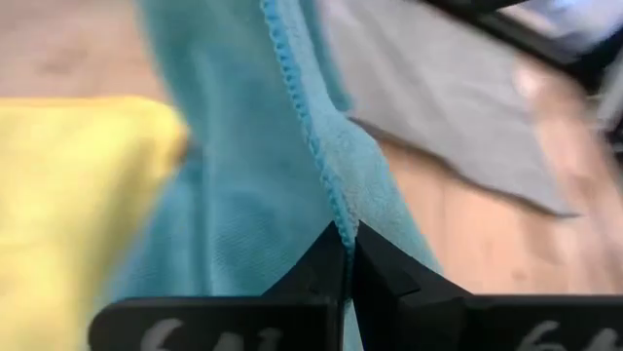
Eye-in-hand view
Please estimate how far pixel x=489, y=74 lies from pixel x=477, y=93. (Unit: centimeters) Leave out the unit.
6.1
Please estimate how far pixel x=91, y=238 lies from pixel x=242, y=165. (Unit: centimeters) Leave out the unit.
8.7
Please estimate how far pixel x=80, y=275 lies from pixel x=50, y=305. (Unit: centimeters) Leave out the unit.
1.6
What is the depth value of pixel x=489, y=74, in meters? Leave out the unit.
0.420
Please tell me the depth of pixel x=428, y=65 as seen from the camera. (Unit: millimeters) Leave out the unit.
374
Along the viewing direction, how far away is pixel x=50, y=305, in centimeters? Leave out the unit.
14.2
